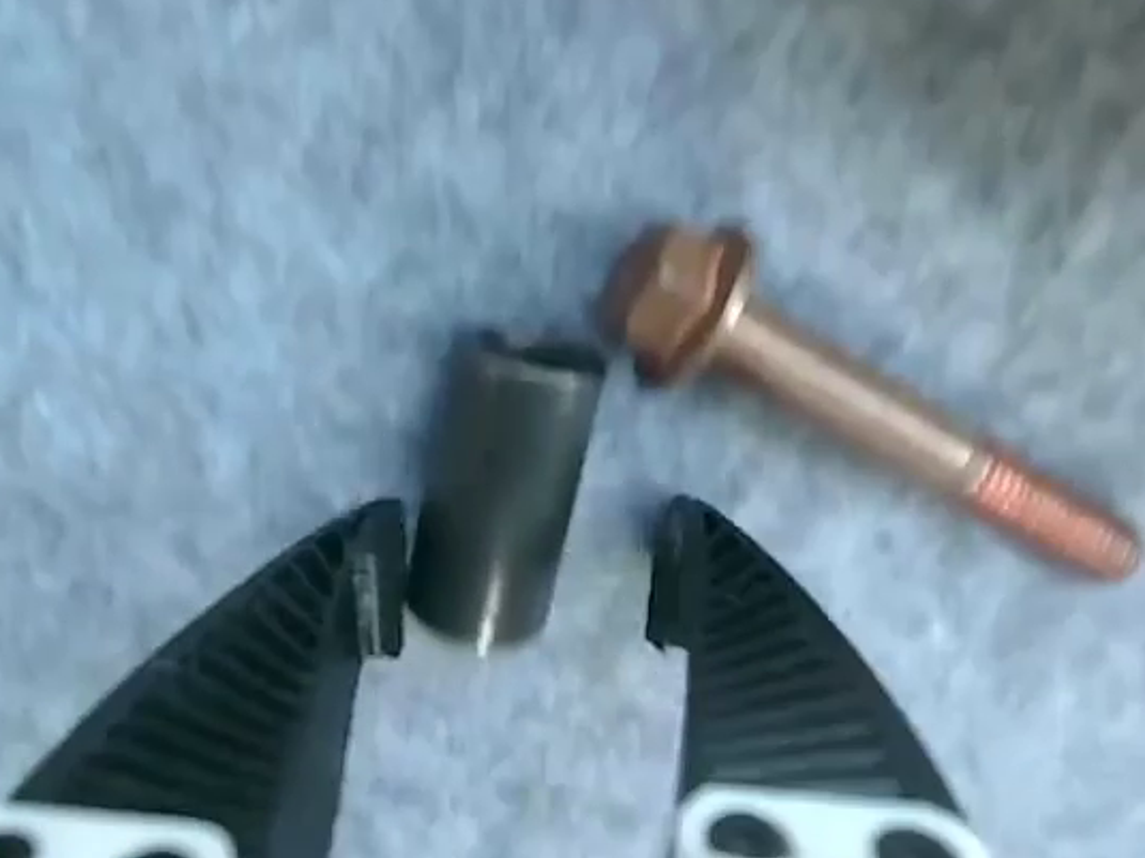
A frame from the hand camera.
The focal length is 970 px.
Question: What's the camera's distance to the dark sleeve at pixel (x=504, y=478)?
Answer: approximately 11.6 cm

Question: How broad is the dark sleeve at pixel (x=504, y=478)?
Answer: approximately 1.9 cm

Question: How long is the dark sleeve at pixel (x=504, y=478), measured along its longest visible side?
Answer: approximately 3.6 cm

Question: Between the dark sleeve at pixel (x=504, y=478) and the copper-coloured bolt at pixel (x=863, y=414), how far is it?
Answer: approximately 4.3 cm

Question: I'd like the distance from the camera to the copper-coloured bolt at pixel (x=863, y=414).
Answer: approximately 11.6 cm

